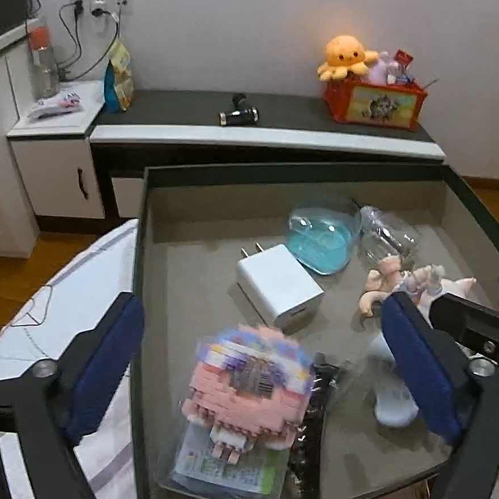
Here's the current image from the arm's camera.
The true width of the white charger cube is four centimetres.
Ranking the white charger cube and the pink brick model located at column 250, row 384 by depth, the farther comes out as the white charger cube.
